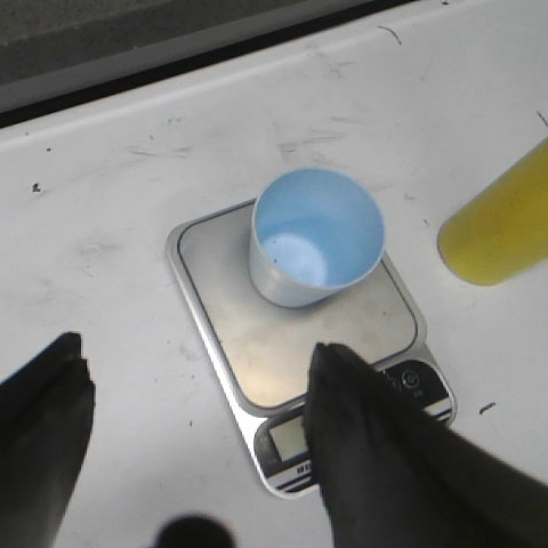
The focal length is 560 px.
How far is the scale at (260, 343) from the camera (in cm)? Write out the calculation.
True size ≈ 14.5 cm
Edge pixels: (215, 370), (406, 291)
Size in pixels = √((406 - 215)² + (370 - 291)²) = 207 px
Depth = focal length · true size / size in pixels = 560 · 14.5 / 207 = 39.2 cm
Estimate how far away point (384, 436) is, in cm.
8.0
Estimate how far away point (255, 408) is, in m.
0.360
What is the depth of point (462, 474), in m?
0.069
